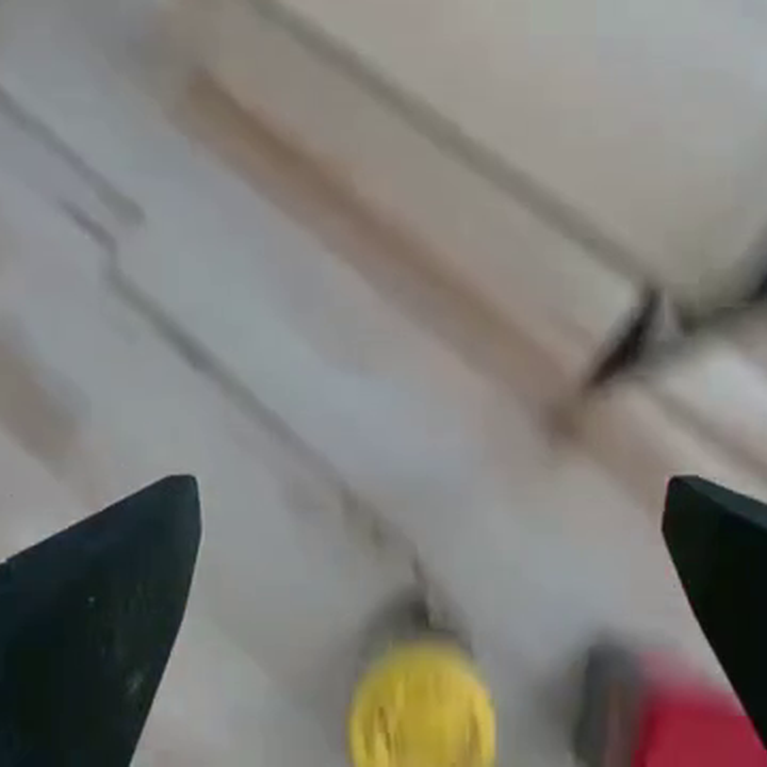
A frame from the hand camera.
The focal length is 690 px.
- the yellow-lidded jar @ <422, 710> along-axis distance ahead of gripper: 7.6 centimeters.
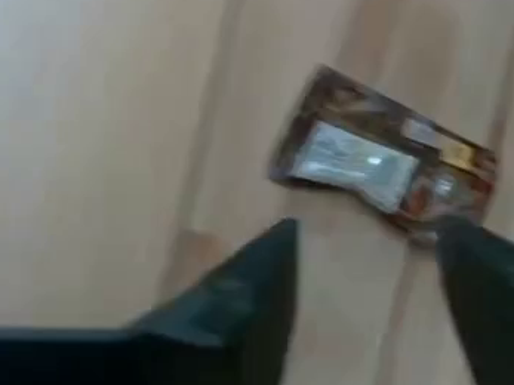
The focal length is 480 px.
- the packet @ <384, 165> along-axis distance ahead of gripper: 17.6 centimeters.
